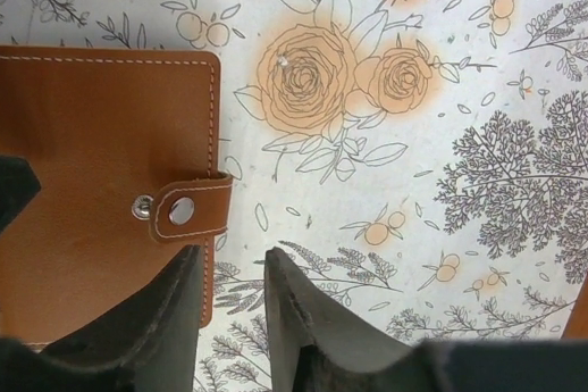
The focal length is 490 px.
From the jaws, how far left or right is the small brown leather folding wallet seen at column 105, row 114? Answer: left: 0.040 meters
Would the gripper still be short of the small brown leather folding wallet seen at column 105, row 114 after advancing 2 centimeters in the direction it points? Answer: yes
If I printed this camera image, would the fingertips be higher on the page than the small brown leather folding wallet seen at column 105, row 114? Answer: no
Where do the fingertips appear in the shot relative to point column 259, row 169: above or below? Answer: below
